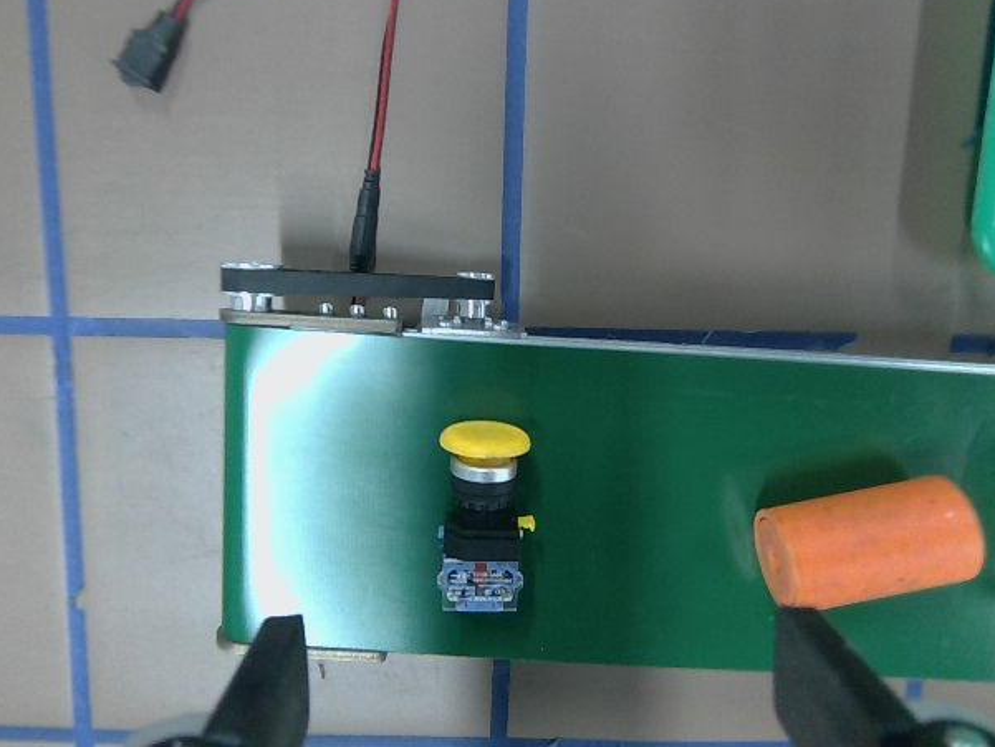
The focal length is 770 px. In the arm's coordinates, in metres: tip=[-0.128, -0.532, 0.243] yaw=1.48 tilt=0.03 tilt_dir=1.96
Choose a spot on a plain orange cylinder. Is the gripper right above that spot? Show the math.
Plain orange cylinder: at (884, 540)
Spot straight below the gripper: (496, 443)
Offset right in the picture ≈ 0.165 m
Offset up in the picture ≈ -0.043 m
Picture right, in the arm's axes = (cos(yaw), sin(yaw)) = (cos(1.48), sin(1.48)) = (0.091, 0.996)
Picture up, in the arm's axes = (-sin(yaw), cos(yaw)) = (-0.996, 0.091)
Move = offset right × picture right + offset up × picture up = 0.165 × (0.091, 0.996) + (-0.043) × (-0.996, 0.091) = (0.058, 0.160) m
Target = tip + move = (-0.128, -0.532) + (0.058, 0.160) = (-0.070, -0.372) m
Length of the move = √(0.058² + 0.160²) = 0.170 m
Lined up (within 0.02 m)? 0.170 ≥ 0.02, so no
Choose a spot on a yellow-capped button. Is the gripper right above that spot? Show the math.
Yellow-capped button: at (467, 439)
Spot straight below the gripper: (496, 443)
Offset right in the picture ≈ -0.013 m
Offset up in the picture ≈ 0.001 m
Picture right, in the arm's axes = (cos(yaw), sin(yaw)) = (cos(1.48), sin(1.48)) = (0.091, 0.996)
Picture up, in the arm's axes = (-sin(yaw), cos(yaw)) = (-0.996, 0.091)
Move = offset right × picture right + offset up × picture up = -0.013 × (0.091, 0.996) + 0.001 × (-0.996, 0.091) = (-0.002, -0.013) m
Target = tip + move = (-0.128, -0.532) + (-0.002, -0.013) = (-0.130, -0.545) m
Length of the move = √((-0.002)² + (-0.013)²) = 0.013 m
Lined up (within 0.02 m)? 0.013 < 0.02, so yes
